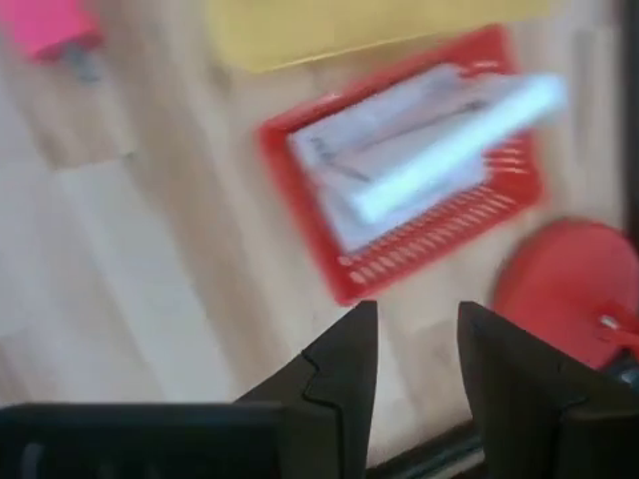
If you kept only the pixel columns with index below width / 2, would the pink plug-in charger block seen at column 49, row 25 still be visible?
yes

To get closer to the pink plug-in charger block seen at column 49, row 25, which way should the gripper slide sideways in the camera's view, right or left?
left

